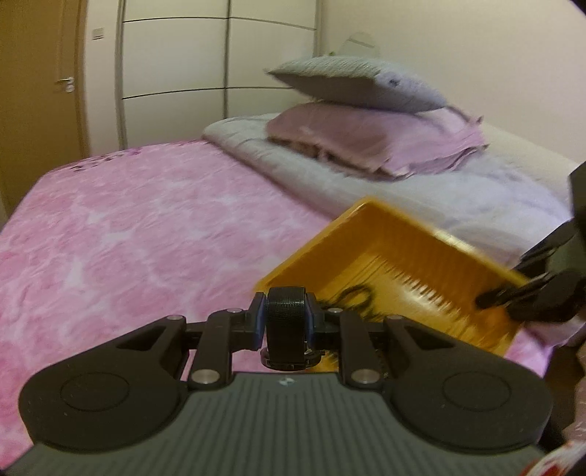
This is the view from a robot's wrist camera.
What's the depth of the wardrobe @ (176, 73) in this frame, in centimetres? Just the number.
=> 178.5
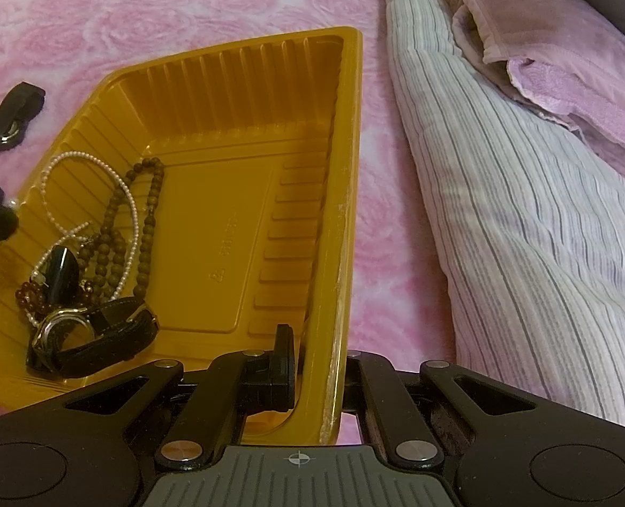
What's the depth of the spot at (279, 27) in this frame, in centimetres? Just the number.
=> 48.5
